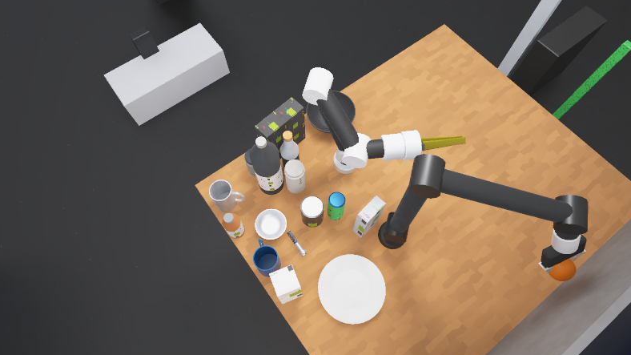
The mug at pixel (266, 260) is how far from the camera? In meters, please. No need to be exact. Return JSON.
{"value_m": 1.3}
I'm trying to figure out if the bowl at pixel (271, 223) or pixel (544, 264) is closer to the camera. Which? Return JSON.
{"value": "pixel (544, 264)"}
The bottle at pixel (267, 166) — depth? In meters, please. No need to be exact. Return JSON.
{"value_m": 1.2}
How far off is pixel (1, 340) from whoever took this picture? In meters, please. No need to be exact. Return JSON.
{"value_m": 2.0}
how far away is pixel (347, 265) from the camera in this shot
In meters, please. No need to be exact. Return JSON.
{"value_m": 1.3}
